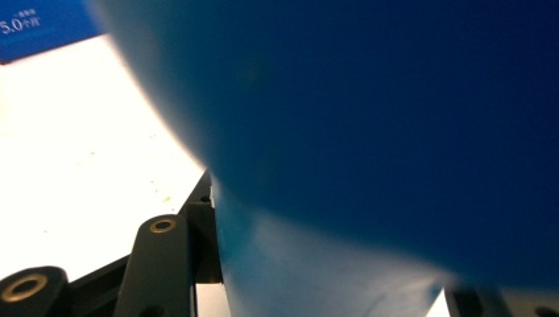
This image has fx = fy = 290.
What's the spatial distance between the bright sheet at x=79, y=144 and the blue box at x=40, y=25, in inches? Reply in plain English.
The bright sheet at x=79, y=144 and the blue box at x=40, y=25 sit about 7.0 inches from each other.
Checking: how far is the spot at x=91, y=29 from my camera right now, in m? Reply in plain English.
Along the camera's viewing axis, the spot at x=91, y=29 is 0.330 metres out.
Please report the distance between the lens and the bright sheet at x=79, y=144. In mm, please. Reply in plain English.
In camera coordinates, the bright sheet at x=79, y=144 has a depth of 216 millimetres.
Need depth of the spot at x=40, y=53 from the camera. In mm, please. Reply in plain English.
The distance from the camera to the spot at x=40, y=53 is 307 millimetres.
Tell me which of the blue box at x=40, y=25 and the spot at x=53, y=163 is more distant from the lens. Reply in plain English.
Checking the blue box at x=40, y=25 against the spot at x=53, y=163, the farther from the camera turns out to be the blue box at x=40, y=25.
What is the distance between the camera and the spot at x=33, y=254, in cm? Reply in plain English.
Looking through the camera, the spot at x=33, y=254 is about 15.8 centimetres away.
